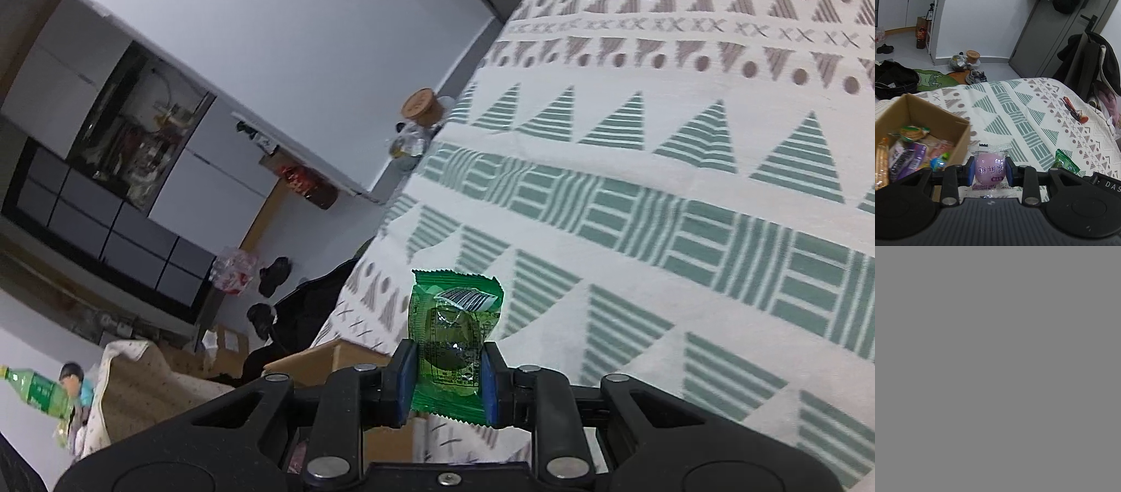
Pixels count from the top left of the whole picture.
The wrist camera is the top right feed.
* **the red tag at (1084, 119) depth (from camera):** 53.9 centimetres.
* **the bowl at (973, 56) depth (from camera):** 121.4 centimetres.
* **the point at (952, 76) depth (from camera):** 116.9 centimetres.
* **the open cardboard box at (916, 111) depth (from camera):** 25.8 centimetres.
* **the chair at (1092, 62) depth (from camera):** 56.3 centimetres.
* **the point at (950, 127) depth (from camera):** 26.2 centimetres.
